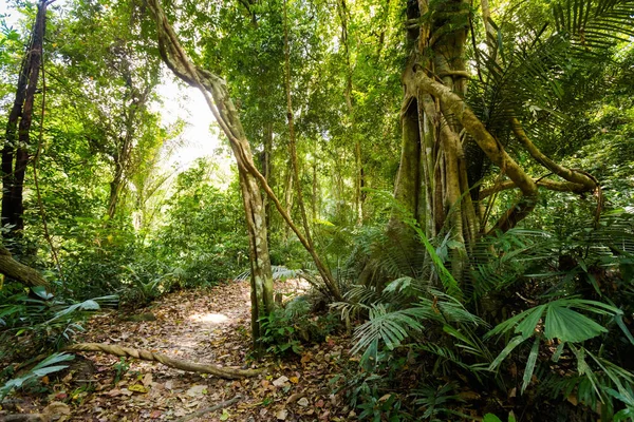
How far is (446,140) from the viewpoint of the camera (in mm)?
2562

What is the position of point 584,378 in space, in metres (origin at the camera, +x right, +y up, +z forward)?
(1.14, -0.71, 1.25)

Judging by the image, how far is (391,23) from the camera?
663 centimetres

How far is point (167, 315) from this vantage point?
4.75 metres

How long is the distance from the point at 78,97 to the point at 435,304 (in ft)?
25.7

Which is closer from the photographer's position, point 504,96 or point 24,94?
point 504,96

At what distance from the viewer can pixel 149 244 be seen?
9047 mm

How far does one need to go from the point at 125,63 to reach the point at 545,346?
31.2ft

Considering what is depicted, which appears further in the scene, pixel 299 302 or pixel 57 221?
pixel 57 221

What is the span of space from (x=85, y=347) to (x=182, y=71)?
2738 millimetres

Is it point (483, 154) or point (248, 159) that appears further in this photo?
point (248, 159)

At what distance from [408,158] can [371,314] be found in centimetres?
230

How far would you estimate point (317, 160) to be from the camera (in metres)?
12.2

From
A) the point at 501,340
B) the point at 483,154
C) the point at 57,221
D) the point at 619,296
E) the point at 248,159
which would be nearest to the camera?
the point at 619,296

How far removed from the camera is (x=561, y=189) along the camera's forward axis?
6.96 ft

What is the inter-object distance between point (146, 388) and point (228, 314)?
2.39 meters

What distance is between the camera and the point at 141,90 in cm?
775

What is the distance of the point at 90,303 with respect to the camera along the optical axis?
7.27 feet

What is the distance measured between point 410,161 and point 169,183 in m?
12.9

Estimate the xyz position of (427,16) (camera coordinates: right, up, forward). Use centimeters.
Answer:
(91, 161, 243)

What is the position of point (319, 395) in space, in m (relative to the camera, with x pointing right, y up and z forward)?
(0.02, -1.43, 2.29)

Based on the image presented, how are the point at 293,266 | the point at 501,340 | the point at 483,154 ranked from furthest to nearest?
the point at 293,266, the point at 483,154, the point at 501,340

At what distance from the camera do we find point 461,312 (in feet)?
4.78
